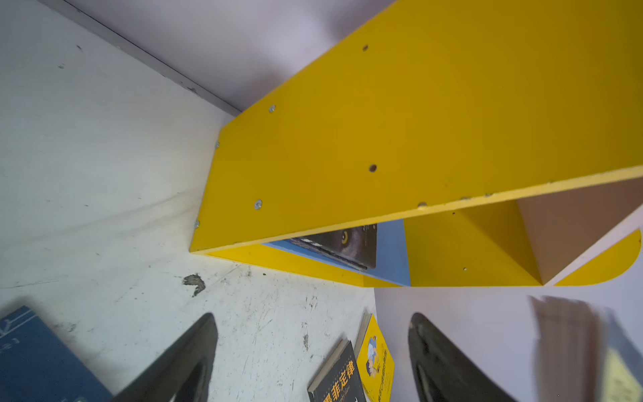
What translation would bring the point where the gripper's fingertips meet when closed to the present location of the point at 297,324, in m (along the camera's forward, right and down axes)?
(0.346, -0.034, 0.179)

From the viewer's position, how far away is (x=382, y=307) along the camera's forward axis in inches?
29.72

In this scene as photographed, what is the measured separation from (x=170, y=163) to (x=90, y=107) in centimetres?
9.6

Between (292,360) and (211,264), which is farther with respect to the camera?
(292,360)

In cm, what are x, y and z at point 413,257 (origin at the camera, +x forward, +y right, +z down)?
(60.4, 26.1, 15.0)

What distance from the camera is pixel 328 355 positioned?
491 millimetres

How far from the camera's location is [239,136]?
33.4cm

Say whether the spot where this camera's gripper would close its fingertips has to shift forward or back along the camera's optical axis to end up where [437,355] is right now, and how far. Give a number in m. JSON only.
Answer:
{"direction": "back", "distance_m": 0.019}

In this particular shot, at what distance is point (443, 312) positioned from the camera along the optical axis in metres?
0.652

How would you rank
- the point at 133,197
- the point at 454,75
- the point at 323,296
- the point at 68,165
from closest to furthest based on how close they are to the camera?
the point at 454,75, the point at 68,165, the point at 133,197, the point at 323,296

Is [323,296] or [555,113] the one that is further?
[323,296]

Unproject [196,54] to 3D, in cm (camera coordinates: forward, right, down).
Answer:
(35.0, -18.4, -20.7)

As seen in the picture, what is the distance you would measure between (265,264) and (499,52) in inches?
14.87

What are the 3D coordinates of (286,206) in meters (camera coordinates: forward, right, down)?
(0.218, -0.028, 0.008)

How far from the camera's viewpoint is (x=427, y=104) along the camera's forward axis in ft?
0.527

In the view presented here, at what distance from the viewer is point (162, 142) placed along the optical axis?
31.2 centimetres

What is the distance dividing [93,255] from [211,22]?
302 mm

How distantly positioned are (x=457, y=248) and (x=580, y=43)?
51.2 centimetres

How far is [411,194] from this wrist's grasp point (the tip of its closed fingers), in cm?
9.8

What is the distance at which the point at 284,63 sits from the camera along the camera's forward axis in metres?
0.369

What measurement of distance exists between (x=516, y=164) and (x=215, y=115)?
0.404 meters

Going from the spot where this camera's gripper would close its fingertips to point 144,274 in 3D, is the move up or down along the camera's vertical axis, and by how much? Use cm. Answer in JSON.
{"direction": "down", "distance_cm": 3.3}

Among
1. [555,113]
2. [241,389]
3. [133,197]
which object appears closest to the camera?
[555,113]

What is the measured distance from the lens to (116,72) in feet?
0.938

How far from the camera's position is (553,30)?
0.126 meters

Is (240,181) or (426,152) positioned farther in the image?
(240,181)

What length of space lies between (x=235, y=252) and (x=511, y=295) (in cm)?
67.9
